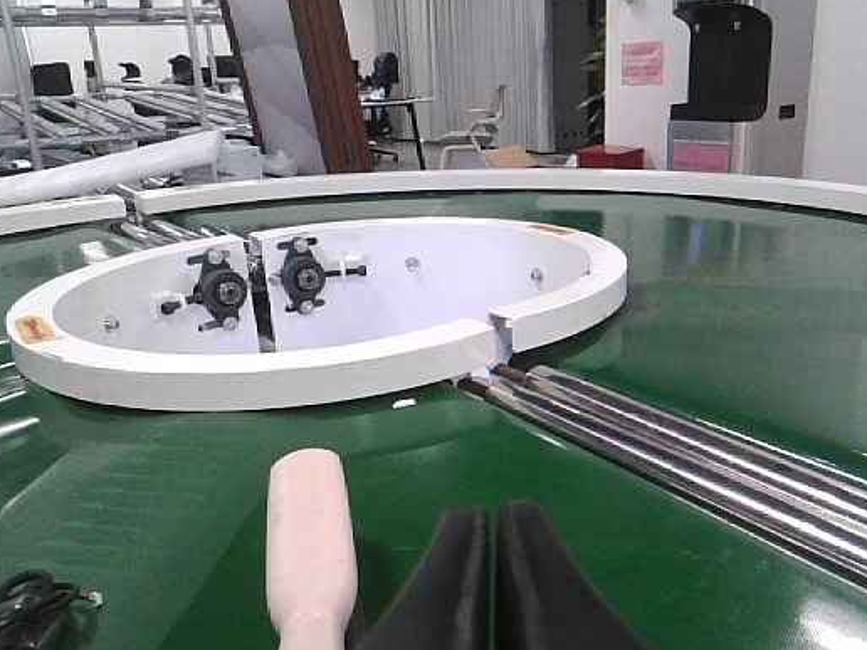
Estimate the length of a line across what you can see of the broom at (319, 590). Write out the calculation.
Physical size ~ 3.8 cm
Edge pixels: (265, 590), (356, 591)
Apparent size = sqrt((356 - 265)**2 + (591 - 590)**2) = 91 px
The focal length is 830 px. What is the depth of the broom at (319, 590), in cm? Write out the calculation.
Distance = focal length * physical size / apparent size = 830 * 3.8 / 91 = 34.7 cm
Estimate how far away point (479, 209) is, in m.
1.50
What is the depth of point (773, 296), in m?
0.89
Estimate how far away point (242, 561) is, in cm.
45.3
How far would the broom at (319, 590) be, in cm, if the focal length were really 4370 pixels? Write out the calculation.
Distance = focal length * physical size / apparent size = 4370 * 3.8 / 91 = 182.5 cm
